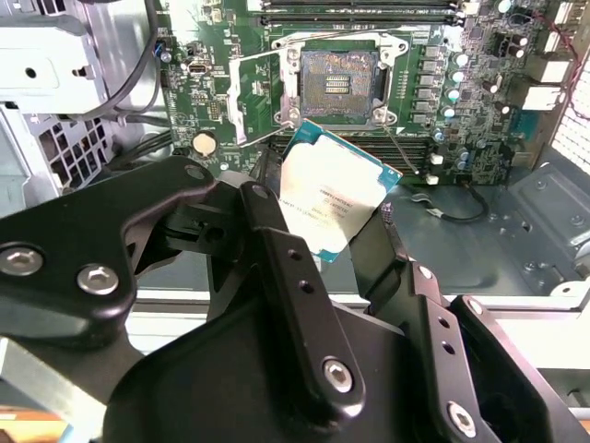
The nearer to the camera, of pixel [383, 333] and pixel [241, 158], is pixel [383, 333].
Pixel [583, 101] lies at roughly 0.249 m from the camera.
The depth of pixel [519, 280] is 0.238 m.
